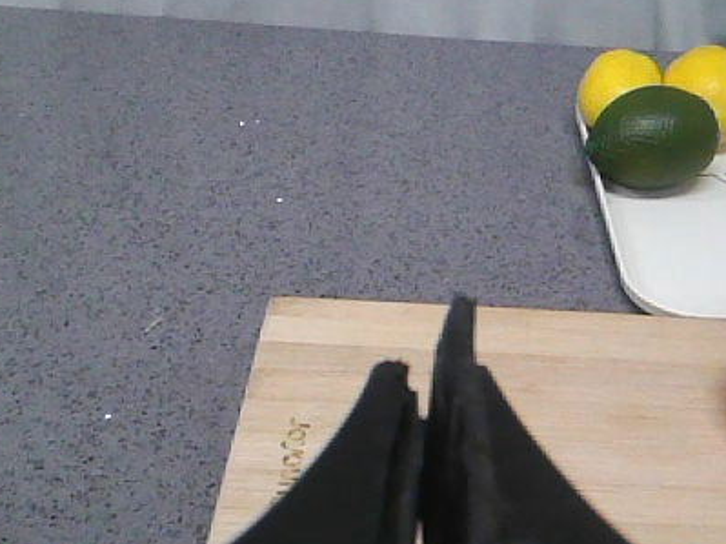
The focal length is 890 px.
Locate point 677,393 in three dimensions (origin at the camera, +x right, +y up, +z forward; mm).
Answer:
(147, -57, 411)

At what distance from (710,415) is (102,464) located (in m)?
0.269

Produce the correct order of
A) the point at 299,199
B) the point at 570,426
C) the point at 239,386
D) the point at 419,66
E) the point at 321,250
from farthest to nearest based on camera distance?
the point at 419,66 → the point at 299,199 → the point at 321,250 → the point at 239,386 → the point at 570,426

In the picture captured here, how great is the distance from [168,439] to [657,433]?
0.216m

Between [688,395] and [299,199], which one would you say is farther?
[299,199]

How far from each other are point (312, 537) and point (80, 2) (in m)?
0.785

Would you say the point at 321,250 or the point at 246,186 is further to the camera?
the point at 246,186

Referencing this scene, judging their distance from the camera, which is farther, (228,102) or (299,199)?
(228,102)

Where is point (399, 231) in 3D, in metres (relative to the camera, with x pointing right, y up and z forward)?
(0.022, 0.024, 0.537)

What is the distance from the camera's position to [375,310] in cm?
45.4

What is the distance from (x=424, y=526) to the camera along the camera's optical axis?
11.9cm

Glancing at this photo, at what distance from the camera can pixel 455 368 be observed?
0.385 feet

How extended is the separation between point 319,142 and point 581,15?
0.288m

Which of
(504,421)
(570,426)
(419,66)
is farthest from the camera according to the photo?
(419,66)

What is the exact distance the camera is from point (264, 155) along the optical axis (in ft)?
1.987

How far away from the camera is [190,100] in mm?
667

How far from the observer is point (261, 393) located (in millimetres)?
408

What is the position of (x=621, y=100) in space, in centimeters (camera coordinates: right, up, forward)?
(16.5, 10.9, 55.6)

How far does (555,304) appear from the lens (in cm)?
48.4

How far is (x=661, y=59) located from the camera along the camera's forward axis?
2.480ft

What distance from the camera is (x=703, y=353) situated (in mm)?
432

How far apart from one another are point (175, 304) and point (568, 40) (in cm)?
45.9

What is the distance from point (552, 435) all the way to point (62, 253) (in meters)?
0.291
